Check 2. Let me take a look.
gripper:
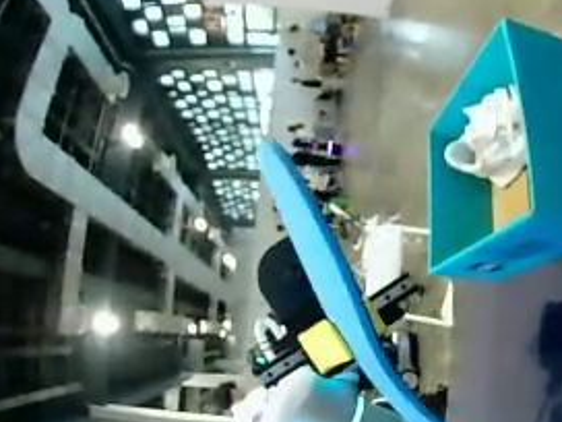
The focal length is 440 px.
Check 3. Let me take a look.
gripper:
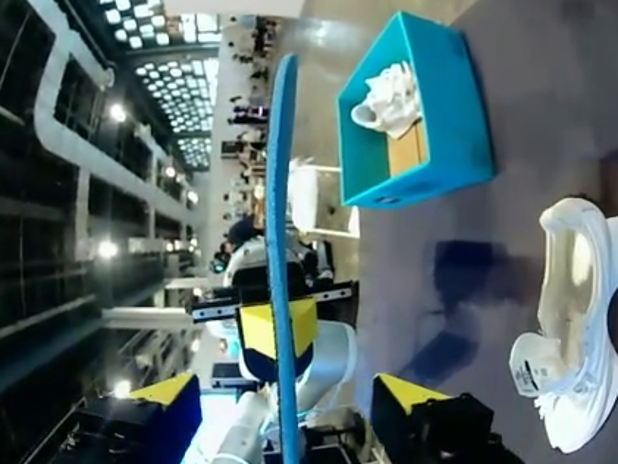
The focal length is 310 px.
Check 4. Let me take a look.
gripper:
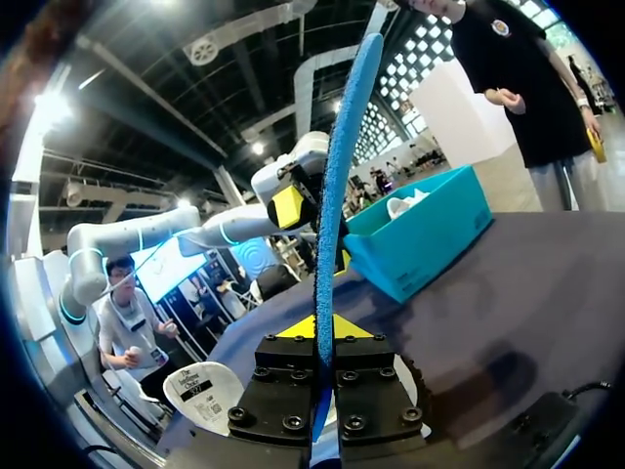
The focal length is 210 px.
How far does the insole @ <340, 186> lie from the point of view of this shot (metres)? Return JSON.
{"answer_m": 0.07}

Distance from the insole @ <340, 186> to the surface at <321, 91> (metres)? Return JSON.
{"answer_m": 7.60}

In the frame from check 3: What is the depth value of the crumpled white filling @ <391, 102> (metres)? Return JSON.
{"answer_m": 0.58}

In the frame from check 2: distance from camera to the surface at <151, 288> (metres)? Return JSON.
{"answer_m": 7.99}

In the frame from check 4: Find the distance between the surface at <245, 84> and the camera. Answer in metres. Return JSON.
{"answer_m": 3.92}

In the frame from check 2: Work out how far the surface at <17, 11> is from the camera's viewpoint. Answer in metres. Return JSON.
{"answer_m": 4.45}

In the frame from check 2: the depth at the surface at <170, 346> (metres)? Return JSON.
{"answer_m": 7.69}

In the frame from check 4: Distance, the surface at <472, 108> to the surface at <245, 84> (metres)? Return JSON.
{"answer_m": 5.76}

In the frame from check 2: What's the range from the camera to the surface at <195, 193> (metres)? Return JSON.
{"answer_m": 8.54}

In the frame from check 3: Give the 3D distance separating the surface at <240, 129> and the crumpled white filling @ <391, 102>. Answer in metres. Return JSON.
{"answer_m": 7.41}

